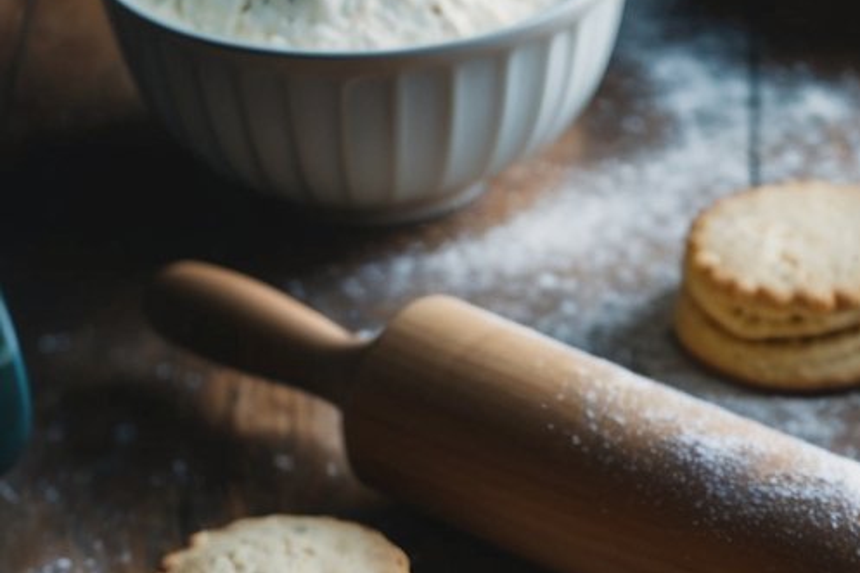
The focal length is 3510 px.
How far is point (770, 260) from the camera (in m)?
0.998
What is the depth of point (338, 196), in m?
1.041
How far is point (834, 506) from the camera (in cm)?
89.4
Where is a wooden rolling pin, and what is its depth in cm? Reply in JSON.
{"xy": [772, 549], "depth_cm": 89.3}
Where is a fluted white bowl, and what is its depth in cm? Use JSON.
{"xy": [372, 92], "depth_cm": 100.3}
